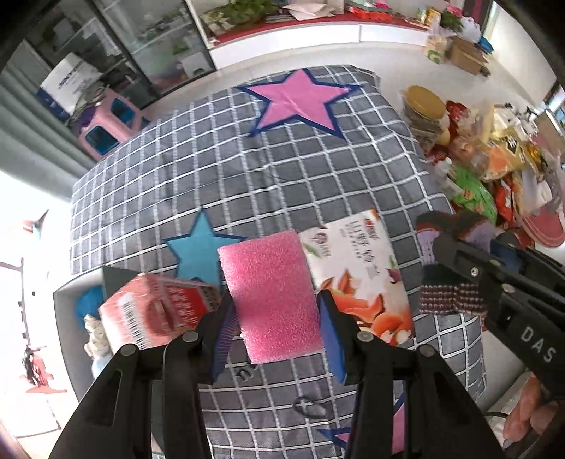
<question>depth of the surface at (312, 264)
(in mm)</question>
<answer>Approx. 218 mm.</answer>
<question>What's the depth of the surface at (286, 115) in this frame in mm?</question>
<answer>Approx. 336 mm.</answer>
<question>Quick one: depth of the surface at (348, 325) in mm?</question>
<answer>Approx. 85 mm.</answer>
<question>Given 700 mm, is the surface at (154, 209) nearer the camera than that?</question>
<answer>Yes.</answer>
